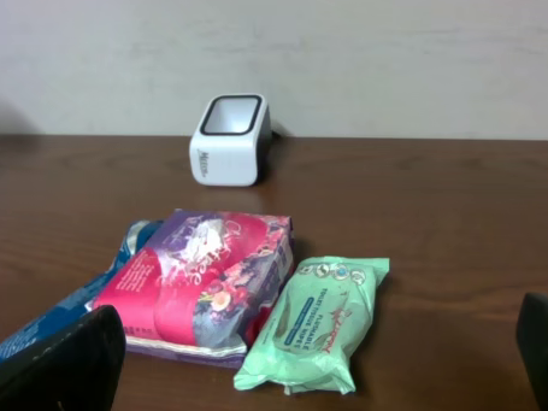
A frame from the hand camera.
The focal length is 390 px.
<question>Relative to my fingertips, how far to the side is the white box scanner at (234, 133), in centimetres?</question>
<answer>9.9 to the left</answer>
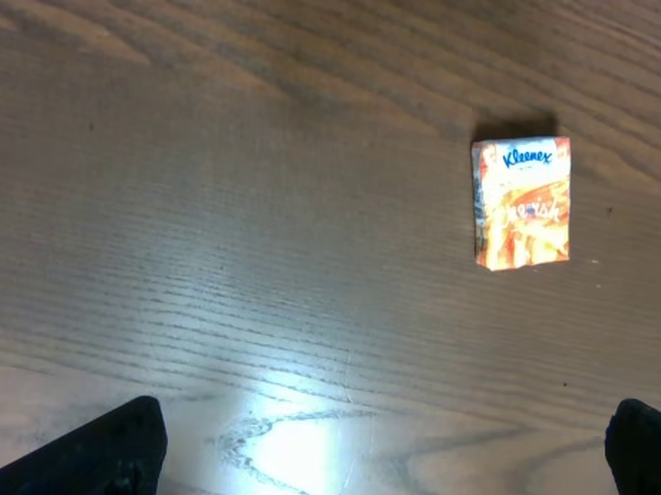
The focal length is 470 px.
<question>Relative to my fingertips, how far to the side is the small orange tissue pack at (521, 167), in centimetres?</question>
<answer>7.8 to the right</answer>
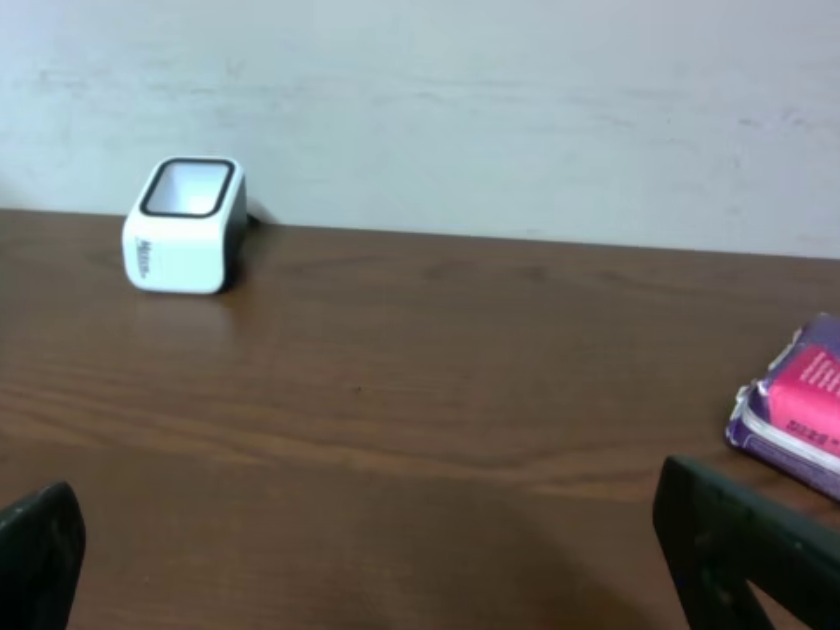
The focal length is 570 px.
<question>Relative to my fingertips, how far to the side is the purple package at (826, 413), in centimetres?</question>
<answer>25.0 to the right</answer>
